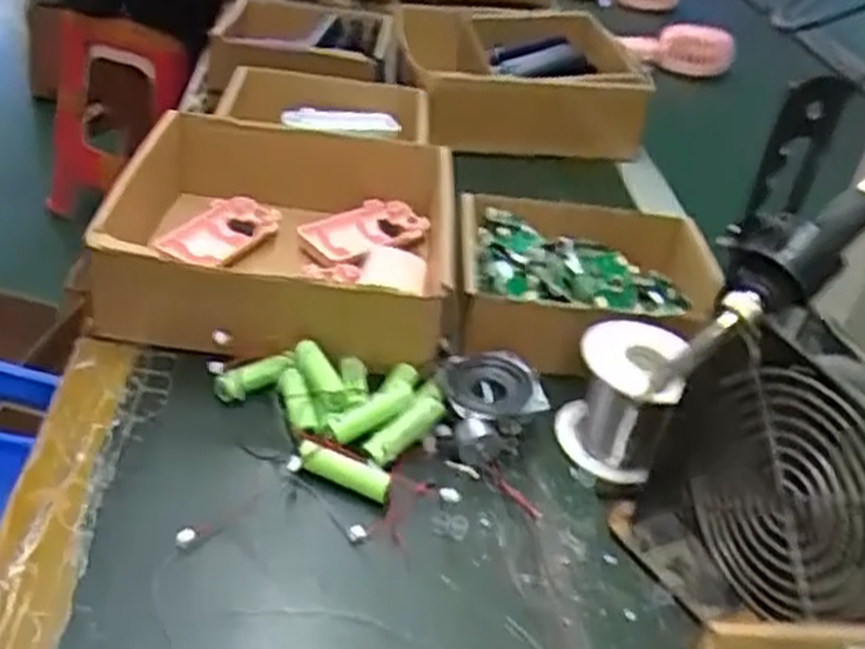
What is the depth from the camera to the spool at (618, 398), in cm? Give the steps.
Edges: (648, 322), (595, 480)
Actual span across the view ≈ 9.0 cm
Span in pixels = sqrt((648 - 595)^2 + (480 - 322)^2) = 167 px
Focal length ≈ 930 px
Distance from the camera = focal length * actual span / span in pixels = 930 * 9.0 / 167 = 50.1 cm
